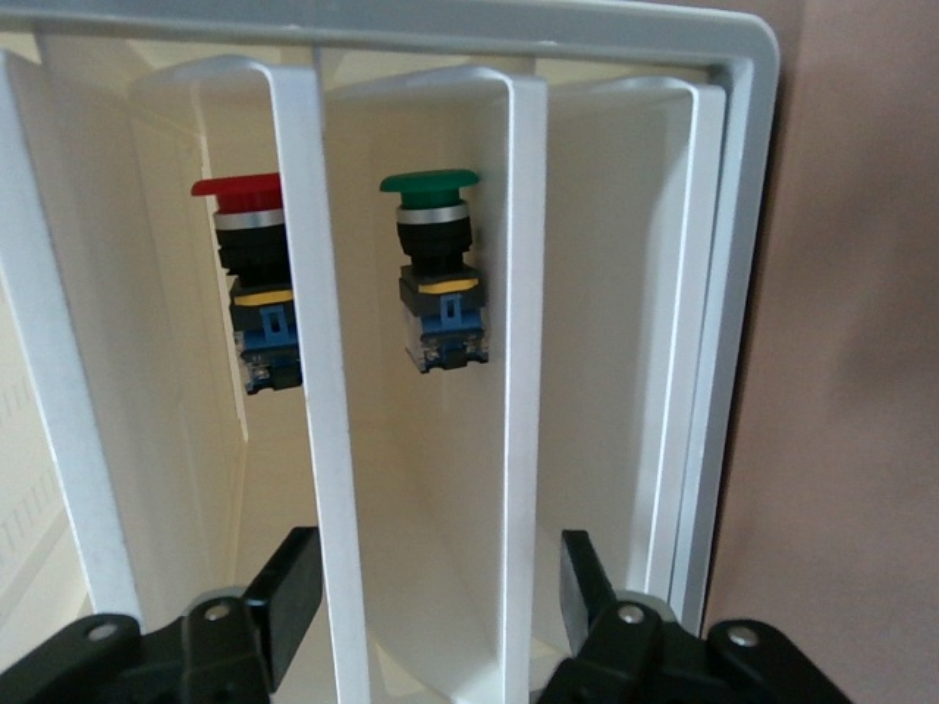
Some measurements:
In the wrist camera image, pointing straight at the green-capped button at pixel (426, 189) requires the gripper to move up.
